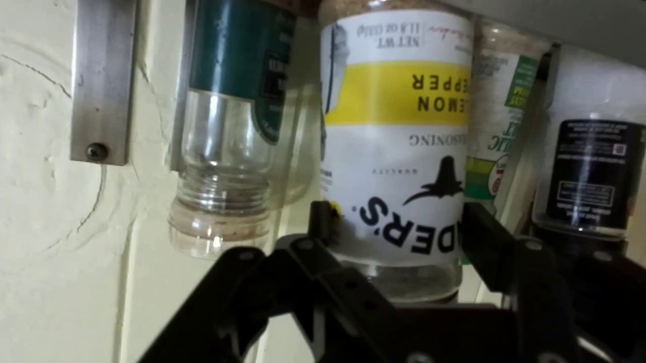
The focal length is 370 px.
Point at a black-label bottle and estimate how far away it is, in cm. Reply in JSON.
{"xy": [595, 177], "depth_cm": 17.9}
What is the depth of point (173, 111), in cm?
19.1
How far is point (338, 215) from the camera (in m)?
0.149
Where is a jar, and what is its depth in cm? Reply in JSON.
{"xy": [398, 101], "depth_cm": 13.5}
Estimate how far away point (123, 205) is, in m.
0.196
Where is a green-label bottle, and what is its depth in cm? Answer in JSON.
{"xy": [229, 75], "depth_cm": 15.4}
